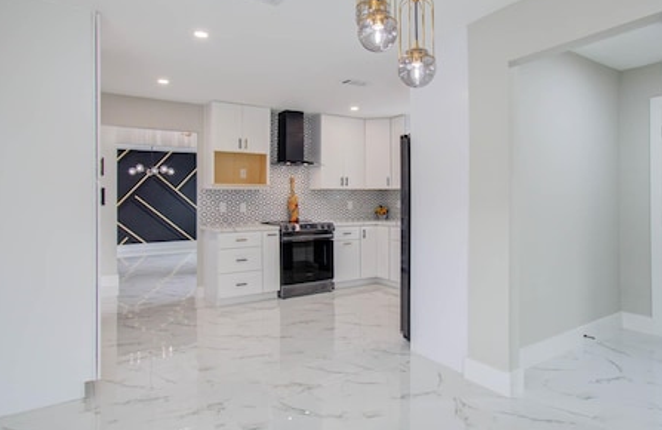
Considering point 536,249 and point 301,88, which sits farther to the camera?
point 301,88

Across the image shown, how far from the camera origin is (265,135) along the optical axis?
19.1 ft

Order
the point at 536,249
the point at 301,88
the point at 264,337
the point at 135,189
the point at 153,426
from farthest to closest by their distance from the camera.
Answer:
the point at 135,189 → the point at 301,88 → the point at 264,337 → the point at 536,249 → the point at 153,426

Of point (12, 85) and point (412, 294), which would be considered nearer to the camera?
point (12, 85)

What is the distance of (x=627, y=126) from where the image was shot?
385 cm

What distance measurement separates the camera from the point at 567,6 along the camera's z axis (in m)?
2.29

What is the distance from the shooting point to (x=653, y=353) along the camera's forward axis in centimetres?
334

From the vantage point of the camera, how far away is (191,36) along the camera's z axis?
3.32 metres

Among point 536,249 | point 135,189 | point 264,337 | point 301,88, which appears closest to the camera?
point 536,249

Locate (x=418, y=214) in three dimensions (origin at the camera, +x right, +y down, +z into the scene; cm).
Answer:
(71, -1, 350)

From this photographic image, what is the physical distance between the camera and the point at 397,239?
6001mm

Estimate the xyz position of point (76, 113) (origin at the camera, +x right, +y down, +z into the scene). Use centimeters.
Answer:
(-158, -64, 285)

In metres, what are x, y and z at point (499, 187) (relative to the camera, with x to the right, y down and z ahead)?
(1.09, -0.18, 2.74)

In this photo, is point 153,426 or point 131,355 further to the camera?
point 131,355

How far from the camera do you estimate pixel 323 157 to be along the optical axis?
6180 millimetres

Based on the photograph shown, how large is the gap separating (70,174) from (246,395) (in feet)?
5.77

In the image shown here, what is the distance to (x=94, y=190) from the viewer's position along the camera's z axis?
115 inches

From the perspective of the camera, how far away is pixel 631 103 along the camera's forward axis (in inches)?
150

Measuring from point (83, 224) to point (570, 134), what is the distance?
11.9 feet

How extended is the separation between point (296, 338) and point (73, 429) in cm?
181

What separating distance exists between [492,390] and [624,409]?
0.74 meters

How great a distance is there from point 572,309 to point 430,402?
5.44 feet

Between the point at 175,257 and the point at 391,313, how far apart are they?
643 cm
